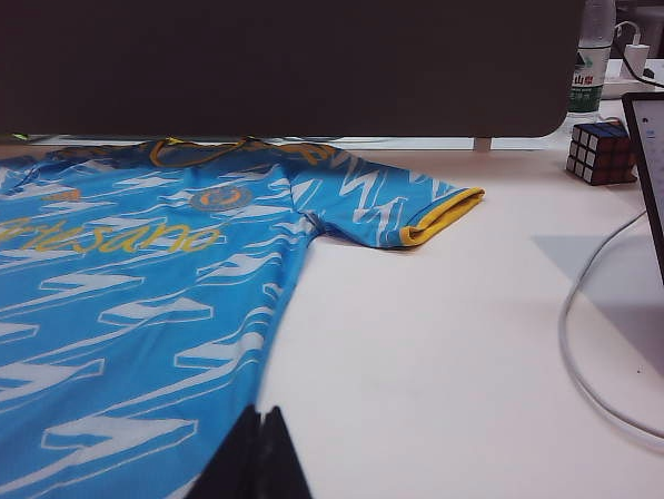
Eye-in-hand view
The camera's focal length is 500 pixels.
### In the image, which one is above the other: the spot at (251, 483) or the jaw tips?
the jaw tips

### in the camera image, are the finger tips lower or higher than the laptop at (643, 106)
lower

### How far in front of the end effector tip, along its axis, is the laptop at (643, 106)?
about 12.6 inches

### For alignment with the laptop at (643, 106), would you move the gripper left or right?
right

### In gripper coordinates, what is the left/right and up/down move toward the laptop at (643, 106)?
9.9 inches to the right, then 1.5 inches down

